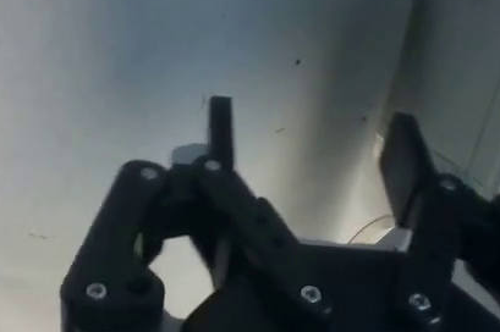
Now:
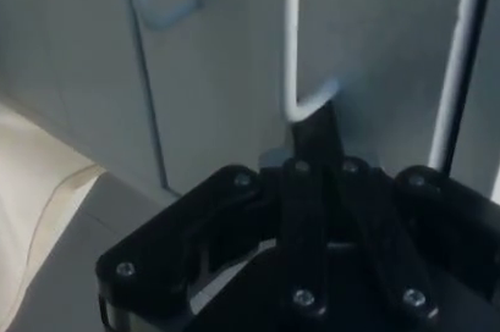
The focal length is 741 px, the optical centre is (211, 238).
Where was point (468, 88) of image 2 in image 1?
out of view
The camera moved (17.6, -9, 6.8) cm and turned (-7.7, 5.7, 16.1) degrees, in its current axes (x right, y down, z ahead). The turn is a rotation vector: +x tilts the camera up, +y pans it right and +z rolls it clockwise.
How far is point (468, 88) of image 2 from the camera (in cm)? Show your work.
In image 1: out of view, so can't triangulate
Depth ≈ 21.6 cm
